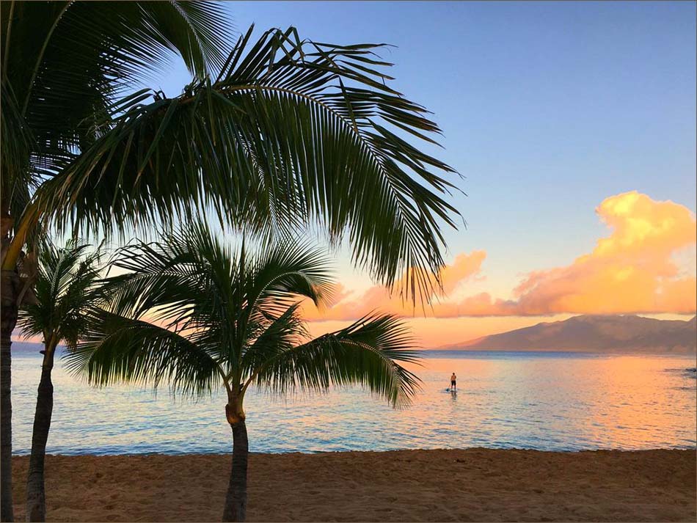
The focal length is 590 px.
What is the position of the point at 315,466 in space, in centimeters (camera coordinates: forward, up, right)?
(1218, -423, -68)

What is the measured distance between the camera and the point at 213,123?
288cm

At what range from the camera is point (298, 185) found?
341 centimetres

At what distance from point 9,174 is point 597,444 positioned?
78.6ft

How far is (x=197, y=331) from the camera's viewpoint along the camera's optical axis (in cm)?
694

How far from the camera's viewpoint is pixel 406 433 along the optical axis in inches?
995

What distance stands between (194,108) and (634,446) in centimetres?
2419

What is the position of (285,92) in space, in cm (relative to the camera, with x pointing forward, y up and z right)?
(330, 95, -35)

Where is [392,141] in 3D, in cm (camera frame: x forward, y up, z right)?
(313, 64, 24)

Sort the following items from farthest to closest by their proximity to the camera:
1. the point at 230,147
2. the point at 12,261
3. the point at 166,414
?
the point at 166,414
the point at 12,261
the point at 230,147

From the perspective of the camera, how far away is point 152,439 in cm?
2327

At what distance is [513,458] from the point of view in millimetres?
12867

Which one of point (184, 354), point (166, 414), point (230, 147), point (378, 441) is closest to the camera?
point (230, 147)

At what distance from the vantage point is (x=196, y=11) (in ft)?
16.3

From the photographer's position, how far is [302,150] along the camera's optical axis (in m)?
3.28

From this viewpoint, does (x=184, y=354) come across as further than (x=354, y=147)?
Yes

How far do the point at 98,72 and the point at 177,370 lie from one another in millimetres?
3599

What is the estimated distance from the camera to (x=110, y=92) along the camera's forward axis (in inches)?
184

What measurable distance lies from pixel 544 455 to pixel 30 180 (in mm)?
12339

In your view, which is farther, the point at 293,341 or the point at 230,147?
the point at 293,341

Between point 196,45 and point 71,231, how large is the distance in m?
2.07

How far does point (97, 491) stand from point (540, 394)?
43329 millimetres
